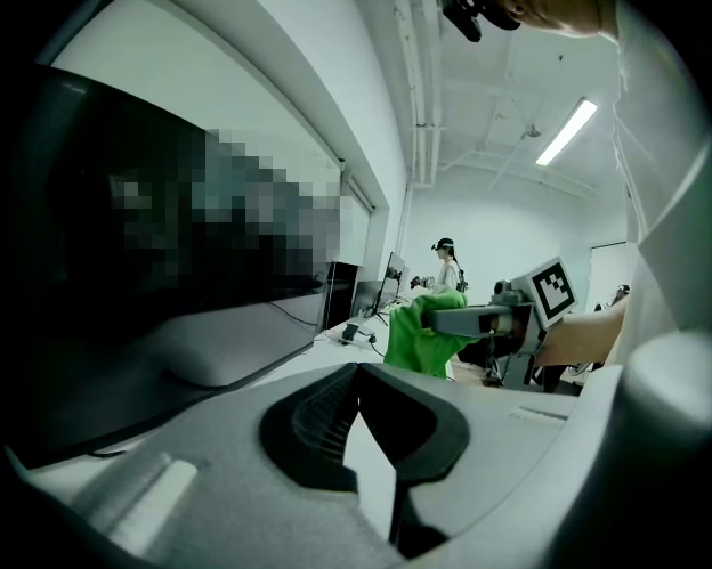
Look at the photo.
Between the cloth located at (422, 333) and pixel (231, 376), what's the distance in inches?
approximately 12.3 inches
I'd like to know which is nearer the camera: pixel (231, 376) or pixel (479, 342).
pixel (479, 342)
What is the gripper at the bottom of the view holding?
Nothing
distance from camera to pixel (508, 325) in inches?
approximately 6.2 inches
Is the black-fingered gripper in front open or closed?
Closed, fingertips together
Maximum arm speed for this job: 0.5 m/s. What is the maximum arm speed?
The maximum arm speed is 0.5 m/s.
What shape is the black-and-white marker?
Square
Now determine: the cloth located at (422, 333) or pixel (396, 178), which is farther from the camera?
pixel (396, 178)
